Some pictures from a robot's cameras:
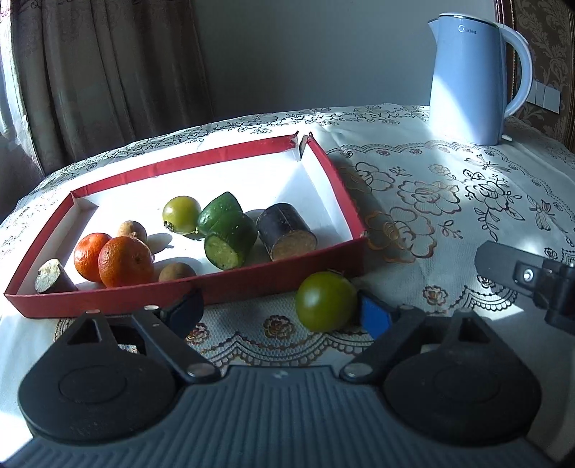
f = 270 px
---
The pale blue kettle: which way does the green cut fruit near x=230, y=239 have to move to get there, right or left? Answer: right
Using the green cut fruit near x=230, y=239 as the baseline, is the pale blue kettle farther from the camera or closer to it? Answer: farther
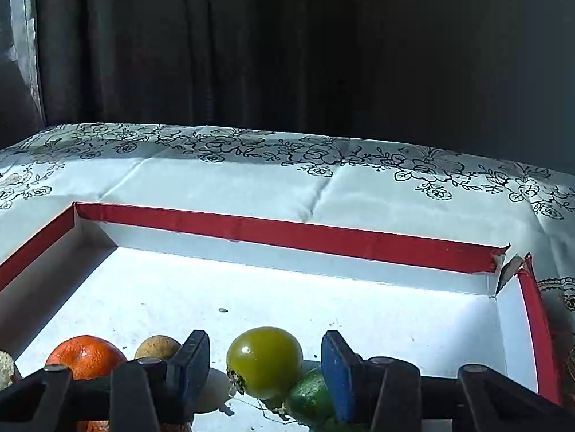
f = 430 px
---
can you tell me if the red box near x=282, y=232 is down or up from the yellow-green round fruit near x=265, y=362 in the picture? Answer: up
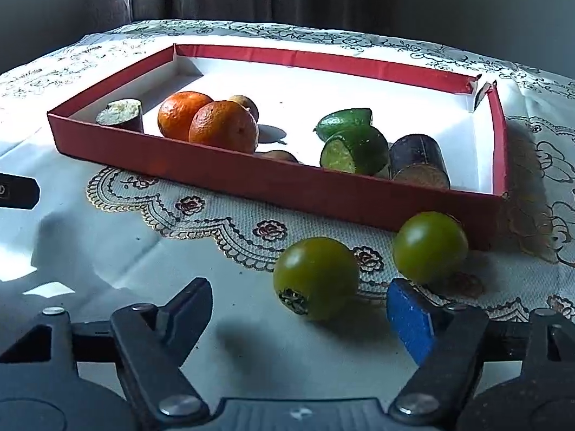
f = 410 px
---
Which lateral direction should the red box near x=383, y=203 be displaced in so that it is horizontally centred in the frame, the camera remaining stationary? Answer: left
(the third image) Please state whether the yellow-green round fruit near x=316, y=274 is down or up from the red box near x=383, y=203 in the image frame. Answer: down
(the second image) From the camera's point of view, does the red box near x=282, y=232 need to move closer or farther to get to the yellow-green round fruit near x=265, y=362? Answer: closer
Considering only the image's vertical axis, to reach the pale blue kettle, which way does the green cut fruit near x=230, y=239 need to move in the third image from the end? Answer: up
